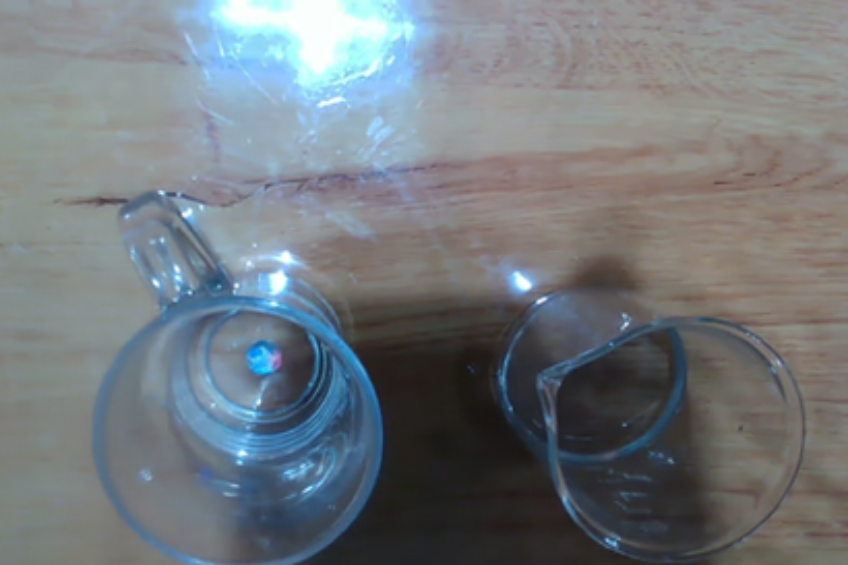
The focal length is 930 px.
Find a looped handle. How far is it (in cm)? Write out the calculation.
Position in the image: (172, 257)
Opposite edges: (139, 272), (200, 233)
Span in pixels = √((200 − 139)² + (272 − 233)²) = 72 px
Real span ≈ 3.2 cm
Distance = focal length × real span / span in pixels = 930 × 3.2 / 72 = 41.3 cm
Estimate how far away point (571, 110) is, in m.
0.394
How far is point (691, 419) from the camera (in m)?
0.424
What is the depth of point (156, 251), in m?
0.408
